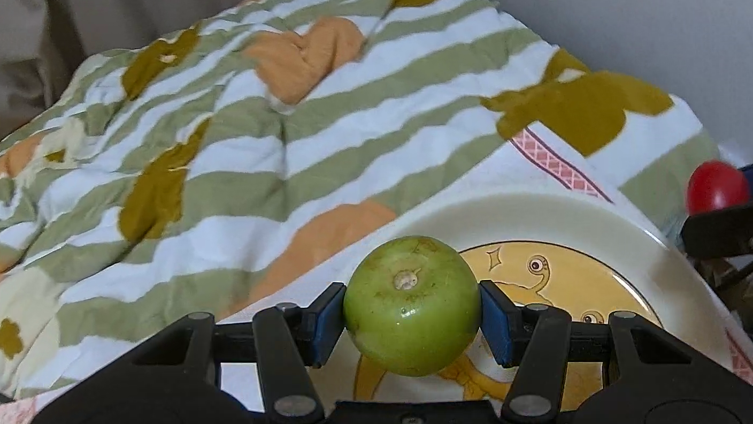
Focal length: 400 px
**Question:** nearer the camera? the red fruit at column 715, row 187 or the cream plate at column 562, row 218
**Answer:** the red fruit

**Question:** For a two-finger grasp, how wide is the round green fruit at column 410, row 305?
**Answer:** 4.8 cm

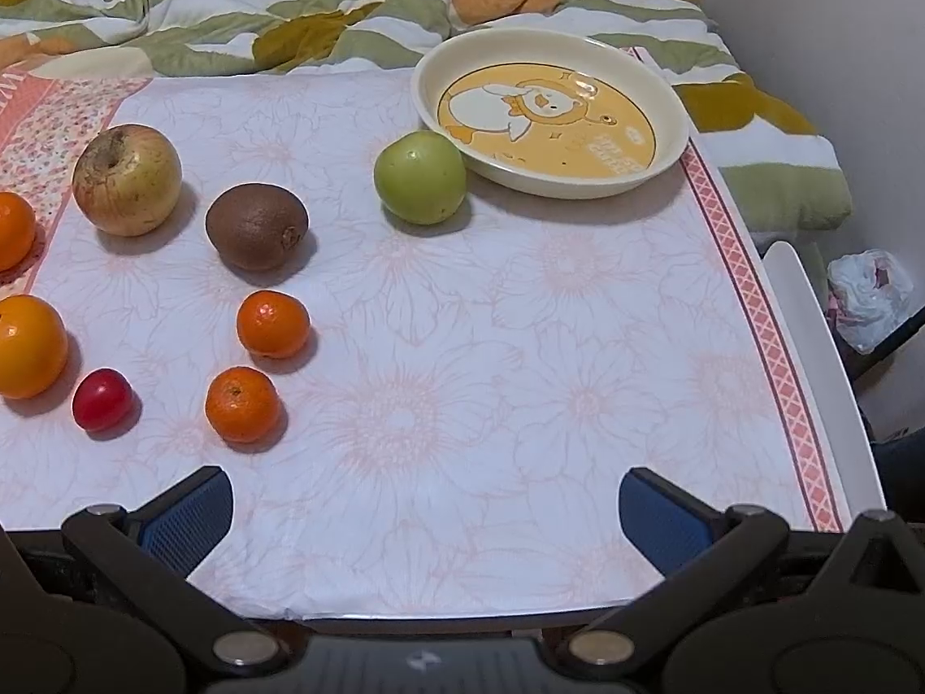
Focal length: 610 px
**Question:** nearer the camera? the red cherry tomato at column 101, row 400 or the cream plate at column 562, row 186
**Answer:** the red cherry tomato

